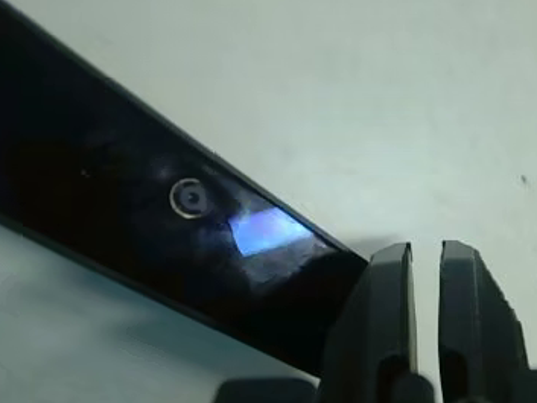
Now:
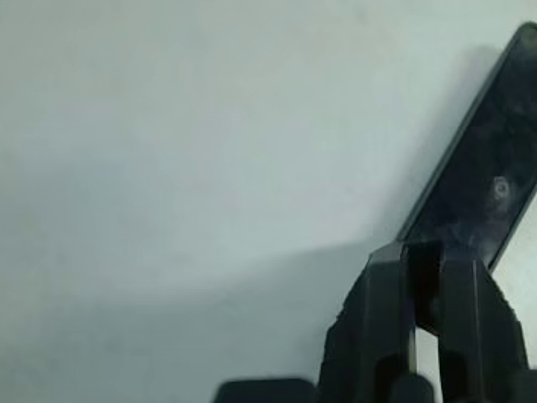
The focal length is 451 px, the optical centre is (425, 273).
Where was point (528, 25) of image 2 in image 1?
out of view
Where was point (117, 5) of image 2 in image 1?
out of view
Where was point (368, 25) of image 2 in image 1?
out of view
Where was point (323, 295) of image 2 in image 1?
out of view
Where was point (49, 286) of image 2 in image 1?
out of view
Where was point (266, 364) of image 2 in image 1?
out of view
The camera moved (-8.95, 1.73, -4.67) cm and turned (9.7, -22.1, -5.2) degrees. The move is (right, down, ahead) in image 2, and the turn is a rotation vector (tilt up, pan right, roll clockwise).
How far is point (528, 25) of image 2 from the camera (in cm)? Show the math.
Match in image 1: out of view, so can't triangulate
Depth by eye ≈ 12.7 cm
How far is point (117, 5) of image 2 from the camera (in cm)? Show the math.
Match in image 1: out of view, so can't triangulate
Depth by eye ≈ 11.6 cm
